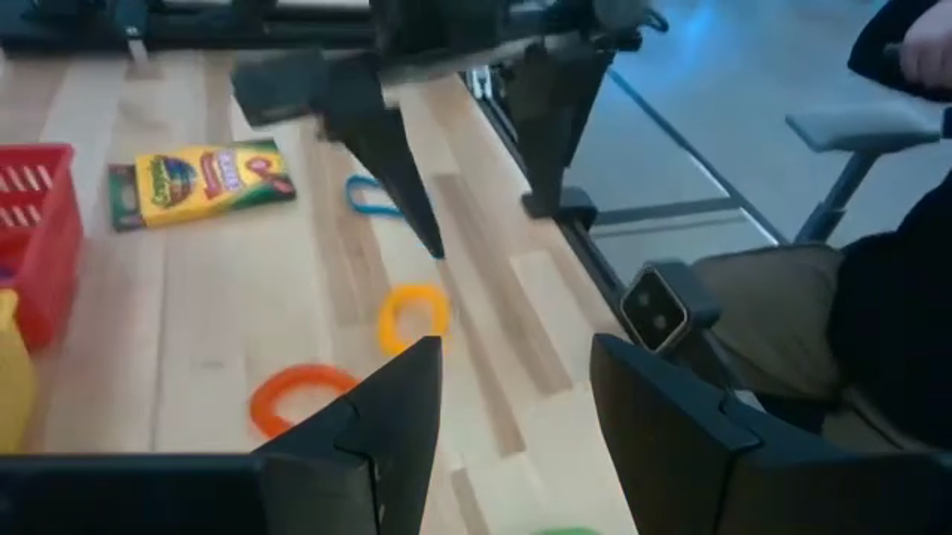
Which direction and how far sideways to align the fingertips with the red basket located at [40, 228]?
22.5 cm left or so.

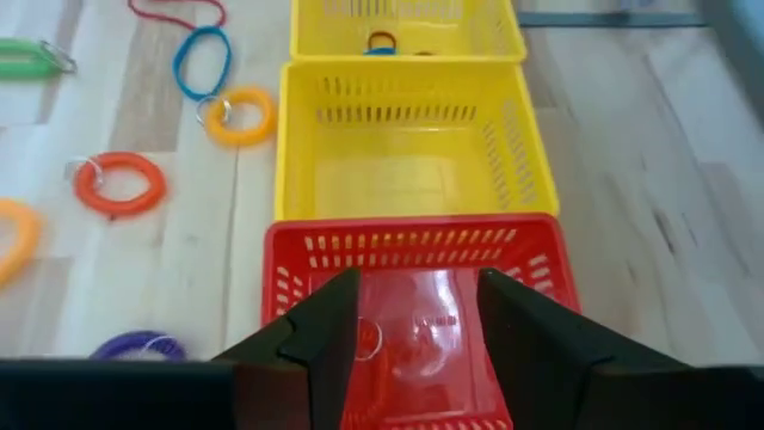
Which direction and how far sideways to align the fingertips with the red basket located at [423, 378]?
1.3 cm right or so.

